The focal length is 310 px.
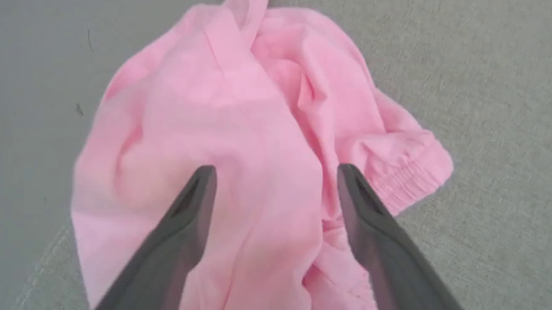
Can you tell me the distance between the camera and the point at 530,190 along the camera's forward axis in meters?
0.178

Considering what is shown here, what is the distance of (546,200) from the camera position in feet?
0.581

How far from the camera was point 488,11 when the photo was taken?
21.8 cm

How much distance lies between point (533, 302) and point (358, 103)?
0.138m

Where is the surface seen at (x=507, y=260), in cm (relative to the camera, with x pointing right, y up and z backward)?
(12.2, -5.6, -16.6)

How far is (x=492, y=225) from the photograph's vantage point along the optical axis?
0.170 meters

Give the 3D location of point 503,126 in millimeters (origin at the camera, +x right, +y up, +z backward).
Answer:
(135, 17, -188)

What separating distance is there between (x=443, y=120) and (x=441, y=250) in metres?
0.075

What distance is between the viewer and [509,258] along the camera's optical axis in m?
0.166

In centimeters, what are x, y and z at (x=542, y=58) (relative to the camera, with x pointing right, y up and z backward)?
(17.8, 6.5, -20.9)

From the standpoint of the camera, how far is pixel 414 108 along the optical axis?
0.615 ft

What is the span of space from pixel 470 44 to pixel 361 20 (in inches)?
2.85

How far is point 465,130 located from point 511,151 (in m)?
0.030

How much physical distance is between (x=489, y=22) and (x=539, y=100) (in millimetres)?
62

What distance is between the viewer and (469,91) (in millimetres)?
194

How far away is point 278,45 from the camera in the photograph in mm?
160

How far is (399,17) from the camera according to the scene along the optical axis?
20.9 centimetres

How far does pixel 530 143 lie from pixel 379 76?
98 mm
